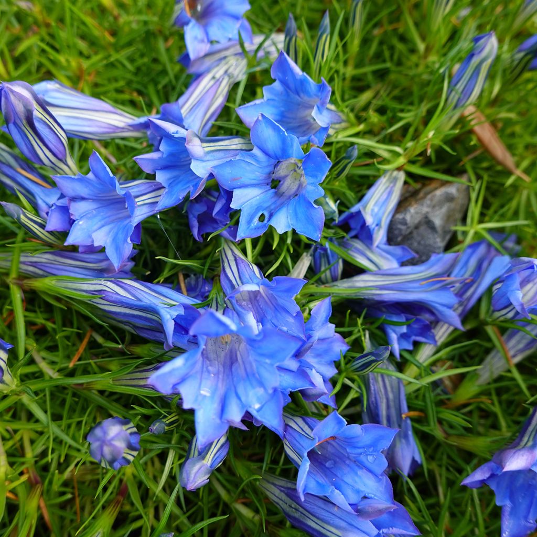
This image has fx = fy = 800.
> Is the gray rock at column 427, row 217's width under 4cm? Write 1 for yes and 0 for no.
1
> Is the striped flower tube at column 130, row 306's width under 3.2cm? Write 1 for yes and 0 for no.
1
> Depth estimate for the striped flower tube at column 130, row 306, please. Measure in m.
Around 0.239m.
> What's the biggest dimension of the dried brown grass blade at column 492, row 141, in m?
close to 0.036m
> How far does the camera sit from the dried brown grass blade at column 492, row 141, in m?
It's 0.296m away.
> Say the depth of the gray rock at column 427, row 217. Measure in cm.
The depth is 28.3cm.
